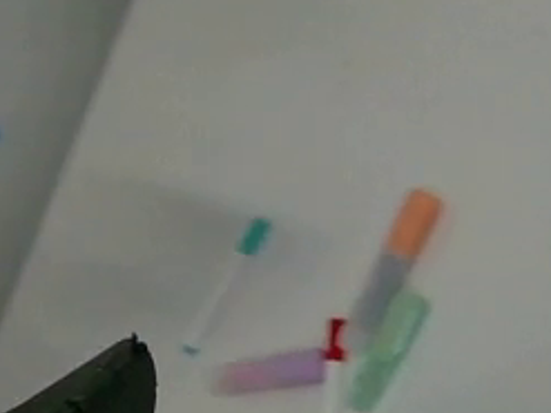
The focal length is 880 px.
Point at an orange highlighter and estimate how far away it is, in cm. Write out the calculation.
Position in the image: (418, 217)
Endpoints: (353, 344), (429, 192)
Span in pixels = √((429 − 353)² + (344 − 192)²) = 170 px
True span ≈ 11.5 cm
Depth = focal length × true span ÷ span in pixels = 880 × 11.5 ÷ 170 = 59.5 cm
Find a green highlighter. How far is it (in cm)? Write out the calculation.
Position in the image: (407, 313)
Endpoints: (355, 409), (418, 293)
Span in pixels = √((418 − 355)² + (409 − 293)²) = 132 px
True span ≈ 8.8 cm
Depth = focal length × true span ÷ span in pixels = 880 × 8.8 ÷ 132 = 58.7 cm
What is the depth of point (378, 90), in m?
0.657
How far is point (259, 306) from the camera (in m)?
0.664
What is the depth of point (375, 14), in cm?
68.4
